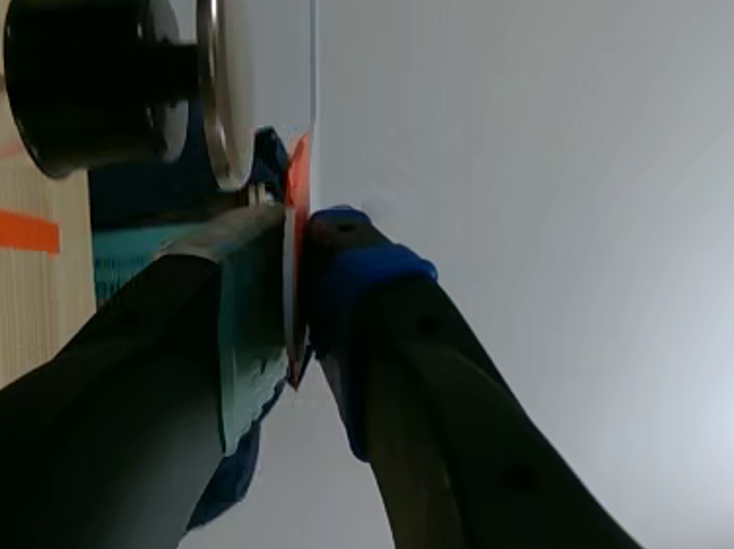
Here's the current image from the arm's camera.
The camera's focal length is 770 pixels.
Input: How far off is the surface at (366, 51) from whoever took this picture? I need it in mm.
Output: 982 mm
Input: Distance of the surface at (16, 273) from the lens? I need it in mm.
Output: 407 mm
Input: Checking: how far is the surface at (283, 51) from the surface at (313, 524)? I need it in mm.
Output: 1203 mm
Input: depth from camera for the surface at (128, 212)
I need it in mm.
Output: 592 mm
Input: I want to know how far the surface at (313, 524) is from the camera. I need it in mm.
Output: 1815 mm
